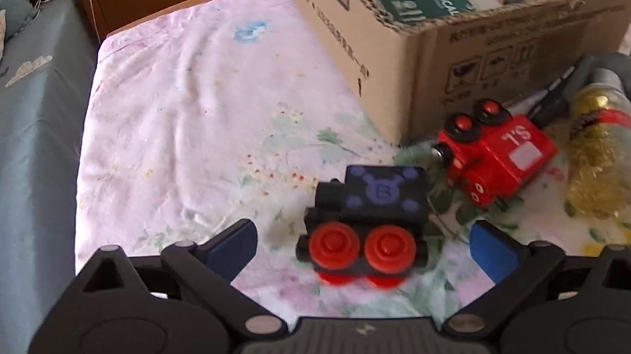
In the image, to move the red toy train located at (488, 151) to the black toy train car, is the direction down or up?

down

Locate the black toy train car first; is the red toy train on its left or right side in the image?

right

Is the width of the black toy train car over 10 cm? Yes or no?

no

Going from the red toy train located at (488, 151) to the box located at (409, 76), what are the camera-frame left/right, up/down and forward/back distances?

left 3.9 cm / up 3.3 cm / back 0.8 cm

